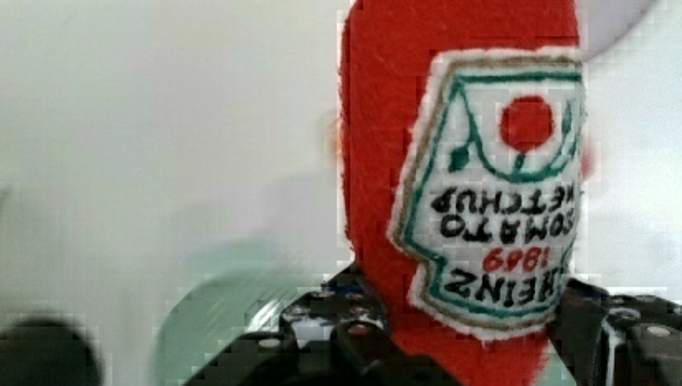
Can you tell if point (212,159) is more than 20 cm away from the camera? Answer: yes
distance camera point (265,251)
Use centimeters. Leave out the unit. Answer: 42.4
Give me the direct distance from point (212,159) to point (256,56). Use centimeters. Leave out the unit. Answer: 9.3
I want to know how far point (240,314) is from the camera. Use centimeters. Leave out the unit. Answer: 41.9
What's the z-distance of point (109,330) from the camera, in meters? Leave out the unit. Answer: 0.411
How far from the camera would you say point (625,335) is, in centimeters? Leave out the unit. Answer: 11.3
